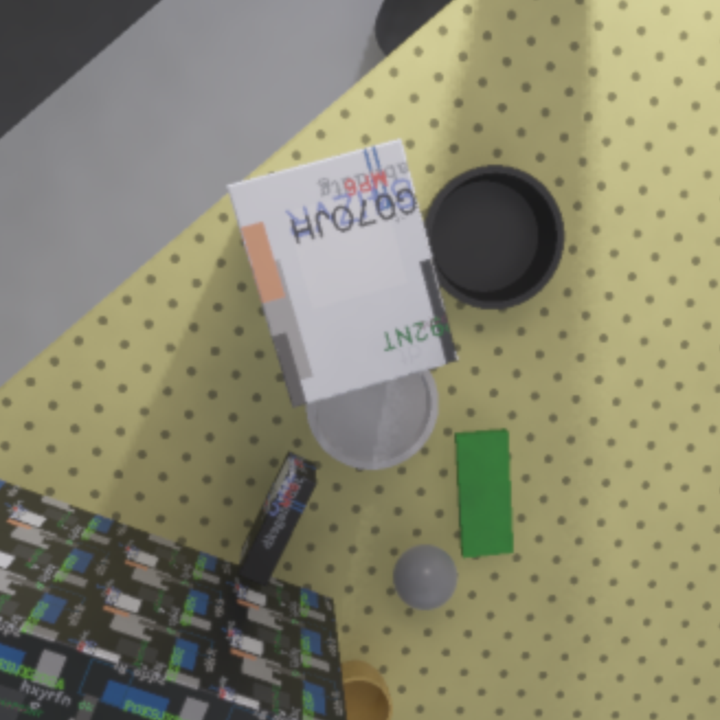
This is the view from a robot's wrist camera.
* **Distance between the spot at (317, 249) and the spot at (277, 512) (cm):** 23
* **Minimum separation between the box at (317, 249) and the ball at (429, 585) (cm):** 14
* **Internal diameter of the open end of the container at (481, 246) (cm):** 8
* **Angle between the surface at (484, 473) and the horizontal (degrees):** 0
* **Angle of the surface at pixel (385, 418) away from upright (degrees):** 90
